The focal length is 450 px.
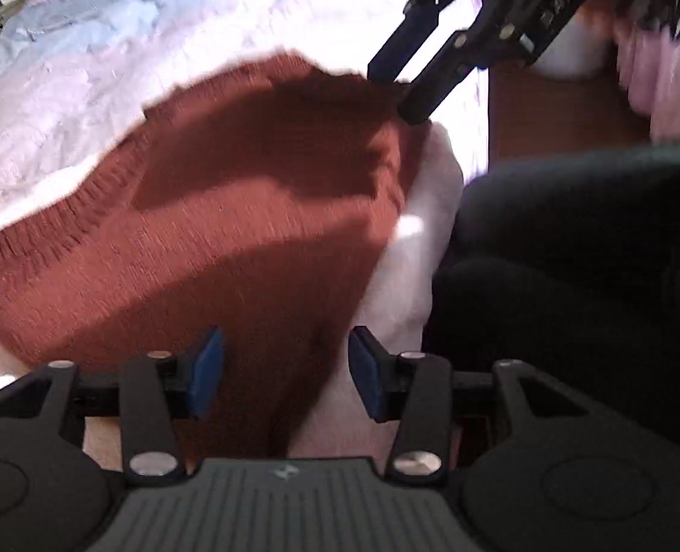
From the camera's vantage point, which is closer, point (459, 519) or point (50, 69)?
point (459, 519)

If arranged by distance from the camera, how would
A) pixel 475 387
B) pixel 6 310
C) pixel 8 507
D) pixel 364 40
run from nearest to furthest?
pixel 8 507, pixel 475 387, pixel 6 310, pixel 364 40

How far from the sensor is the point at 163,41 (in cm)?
52.4

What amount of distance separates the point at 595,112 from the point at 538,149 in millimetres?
254

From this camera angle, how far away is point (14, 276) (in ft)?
0.802

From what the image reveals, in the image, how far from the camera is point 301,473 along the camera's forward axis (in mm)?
64

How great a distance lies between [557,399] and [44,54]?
1.050 m

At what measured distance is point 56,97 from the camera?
1.792ft

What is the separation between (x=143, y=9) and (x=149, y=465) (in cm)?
91.3

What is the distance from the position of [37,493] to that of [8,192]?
51.0 centimetres

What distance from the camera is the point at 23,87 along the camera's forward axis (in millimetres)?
634

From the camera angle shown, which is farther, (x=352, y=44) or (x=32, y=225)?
(x=352, y=44)

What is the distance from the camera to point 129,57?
0.553 metres

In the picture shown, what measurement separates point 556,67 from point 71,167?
1.308 metres

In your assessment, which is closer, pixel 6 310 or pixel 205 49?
pixel 6 310

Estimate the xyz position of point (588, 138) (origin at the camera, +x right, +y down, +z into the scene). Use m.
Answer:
(0.666, -0.340, 1.021)

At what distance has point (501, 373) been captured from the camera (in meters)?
0.092

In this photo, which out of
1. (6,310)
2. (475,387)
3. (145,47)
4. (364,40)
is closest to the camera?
(475,387)

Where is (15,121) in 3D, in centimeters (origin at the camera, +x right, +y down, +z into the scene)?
(-50.0, -23.2, 53.5)

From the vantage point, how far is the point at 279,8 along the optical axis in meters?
0.474

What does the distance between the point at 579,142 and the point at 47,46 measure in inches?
52.15

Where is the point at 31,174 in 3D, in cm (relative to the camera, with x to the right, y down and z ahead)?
(-35.2, -11.0, 41.9)

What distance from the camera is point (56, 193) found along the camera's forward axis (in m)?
0.353
